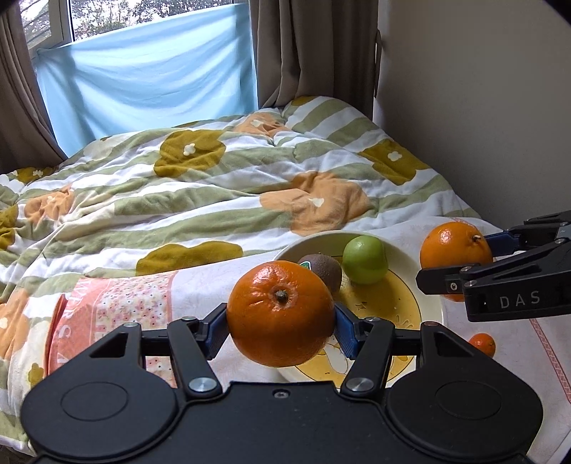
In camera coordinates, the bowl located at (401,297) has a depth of 27.5cm.
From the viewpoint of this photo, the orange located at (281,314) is 11.4cm away.
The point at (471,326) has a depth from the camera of 24.9cm.
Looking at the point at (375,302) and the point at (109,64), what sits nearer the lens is the point at (375,302).
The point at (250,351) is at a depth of 11.8cm.
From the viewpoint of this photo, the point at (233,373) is 23.2cm away.
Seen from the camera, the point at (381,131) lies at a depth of 90.6cm.
